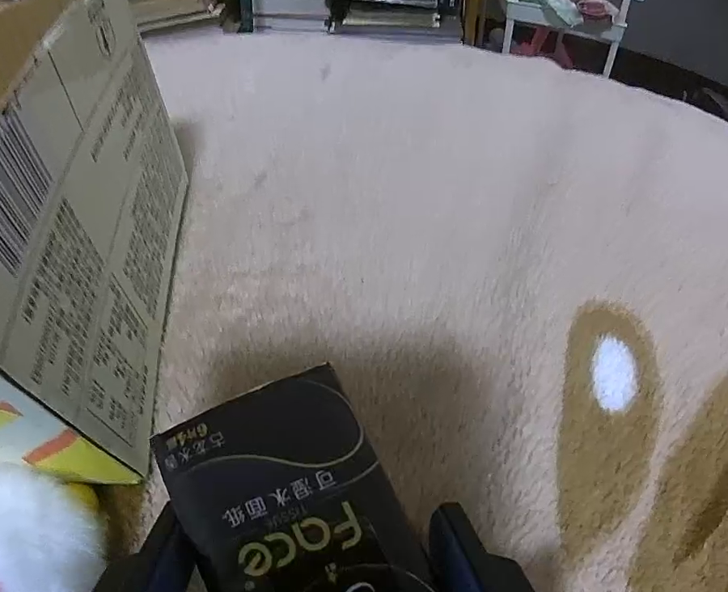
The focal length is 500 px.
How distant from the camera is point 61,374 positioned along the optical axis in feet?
0.313

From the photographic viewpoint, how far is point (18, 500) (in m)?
0.102

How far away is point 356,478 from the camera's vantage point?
0.322 ft

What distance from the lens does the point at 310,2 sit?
814 mm

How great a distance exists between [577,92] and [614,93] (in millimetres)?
32

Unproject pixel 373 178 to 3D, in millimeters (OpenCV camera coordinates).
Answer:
(5, -52, 216)

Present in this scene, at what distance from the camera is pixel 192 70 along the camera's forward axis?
0.951 feet

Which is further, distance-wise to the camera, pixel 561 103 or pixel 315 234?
pixel 561 103

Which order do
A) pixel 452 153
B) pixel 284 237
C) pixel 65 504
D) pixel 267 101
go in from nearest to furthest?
pixel 65 504 → pixel 284 237 → pixel 452 153 → pixel 267 101

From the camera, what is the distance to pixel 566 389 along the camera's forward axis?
0.159m

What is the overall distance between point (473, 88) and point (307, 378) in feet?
0.745

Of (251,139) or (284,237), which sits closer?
(284,237)

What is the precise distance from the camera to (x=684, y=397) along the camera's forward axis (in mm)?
158

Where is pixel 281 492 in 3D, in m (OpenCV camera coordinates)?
(-0.016, 0.040, 0.095)

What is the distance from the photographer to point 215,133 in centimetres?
23.8

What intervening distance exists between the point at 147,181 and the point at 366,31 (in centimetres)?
85.7

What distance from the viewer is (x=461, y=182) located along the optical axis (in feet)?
0.711

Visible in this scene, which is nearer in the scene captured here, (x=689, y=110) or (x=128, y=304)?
(x=128, y=304)

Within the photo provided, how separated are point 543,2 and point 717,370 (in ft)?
2.194

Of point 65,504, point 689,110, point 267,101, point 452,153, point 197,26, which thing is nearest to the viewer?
point 65,504

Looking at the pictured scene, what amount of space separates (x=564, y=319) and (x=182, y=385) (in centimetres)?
13.8

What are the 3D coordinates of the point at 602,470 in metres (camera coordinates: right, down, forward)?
(0.080, 0.053, 0.143)

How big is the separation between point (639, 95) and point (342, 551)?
1.116 feet
